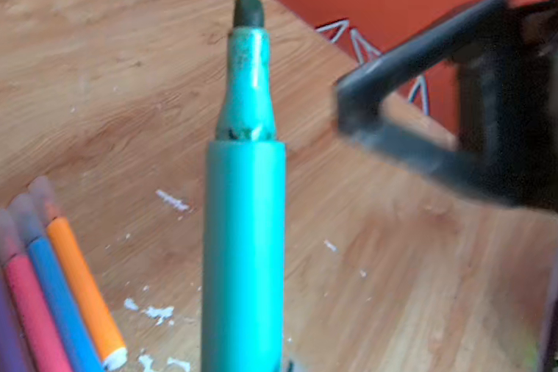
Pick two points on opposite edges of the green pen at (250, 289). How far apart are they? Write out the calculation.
Physical span ≈ 1.4 cm
Endpoints: (203, 289), (282, 290)
Span in the image = sqrt((282 - 203)^2 + (290 - 289)^2) = 79 px
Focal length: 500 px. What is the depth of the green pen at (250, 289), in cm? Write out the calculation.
Depth = focal length * physical span / span in the image = 500 * 1.4 / 79 = 8.9 cm
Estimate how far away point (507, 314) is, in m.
0.438
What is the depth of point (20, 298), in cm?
28.9
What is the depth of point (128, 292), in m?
0.327
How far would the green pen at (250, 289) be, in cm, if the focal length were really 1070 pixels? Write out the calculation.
Depth = focal length * physical span / span in the image = 1070 * 1.4 / 79 = 19.0 cm
